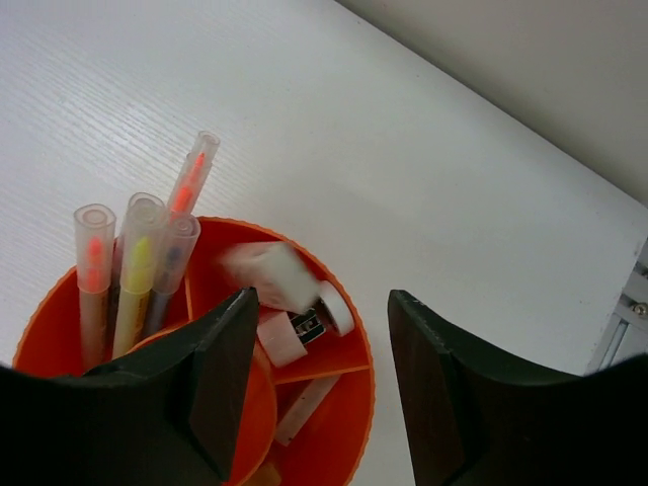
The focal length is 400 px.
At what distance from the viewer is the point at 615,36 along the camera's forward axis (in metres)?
0.21

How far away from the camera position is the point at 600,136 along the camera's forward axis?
27.3cm

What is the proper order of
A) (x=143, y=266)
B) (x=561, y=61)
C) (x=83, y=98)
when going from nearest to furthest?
(x=143, y=266) < (x=561, y=61) < (x=83, y=98)

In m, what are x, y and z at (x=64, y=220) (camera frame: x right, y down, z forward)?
(-0.162, -0.013, 0.250)

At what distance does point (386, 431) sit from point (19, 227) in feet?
0.88

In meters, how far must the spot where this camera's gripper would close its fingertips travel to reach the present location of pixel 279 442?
0.11

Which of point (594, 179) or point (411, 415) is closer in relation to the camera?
point (411, 415)

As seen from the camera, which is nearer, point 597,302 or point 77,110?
point 77,110

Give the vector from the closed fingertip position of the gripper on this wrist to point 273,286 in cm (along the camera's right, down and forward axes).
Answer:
(-2.0, -0.2, 2.2)

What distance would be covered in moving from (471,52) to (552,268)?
0.16m

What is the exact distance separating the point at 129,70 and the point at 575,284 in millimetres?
347

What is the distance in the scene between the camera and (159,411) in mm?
64

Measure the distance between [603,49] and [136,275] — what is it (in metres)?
0.26

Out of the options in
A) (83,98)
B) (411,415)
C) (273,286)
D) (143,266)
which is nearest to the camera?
(411,415)

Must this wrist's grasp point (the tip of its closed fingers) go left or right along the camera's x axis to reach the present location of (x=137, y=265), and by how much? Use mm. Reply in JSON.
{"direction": "left", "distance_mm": 68}

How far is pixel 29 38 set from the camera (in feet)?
0.84

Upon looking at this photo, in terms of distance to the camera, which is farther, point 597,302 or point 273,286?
point 597,302

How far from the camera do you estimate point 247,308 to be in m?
0.13

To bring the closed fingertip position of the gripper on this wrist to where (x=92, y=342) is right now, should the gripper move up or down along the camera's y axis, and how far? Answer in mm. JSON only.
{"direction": "down", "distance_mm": 24}

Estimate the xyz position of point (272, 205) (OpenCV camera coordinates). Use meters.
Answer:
(-0.032, -0.024, 0.267)

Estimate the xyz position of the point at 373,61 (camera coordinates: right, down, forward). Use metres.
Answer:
(0.037, -0.128, 0.283)

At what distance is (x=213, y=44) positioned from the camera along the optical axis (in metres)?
0.27

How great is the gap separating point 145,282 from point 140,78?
172mm

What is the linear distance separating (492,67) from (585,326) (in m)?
0.20

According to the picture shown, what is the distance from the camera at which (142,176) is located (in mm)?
258

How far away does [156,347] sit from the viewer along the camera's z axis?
0.09 m

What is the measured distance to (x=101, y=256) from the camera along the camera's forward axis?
0.501ft
